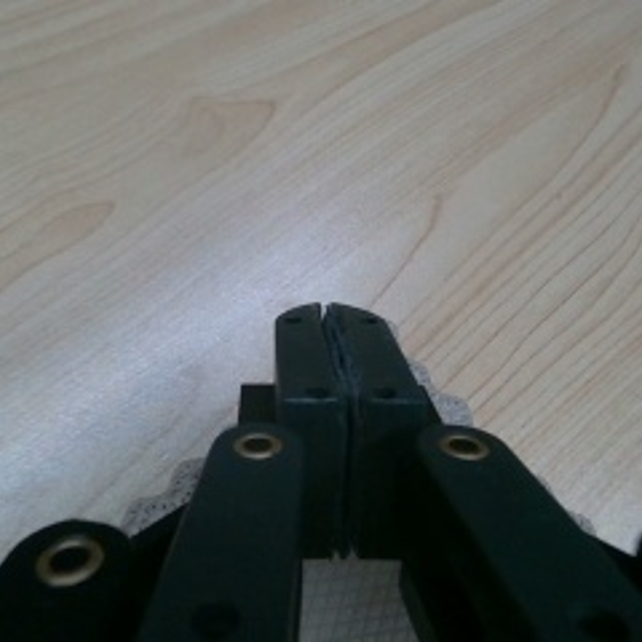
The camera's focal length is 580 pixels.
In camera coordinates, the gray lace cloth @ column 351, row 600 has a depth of 13.2 centimeters.
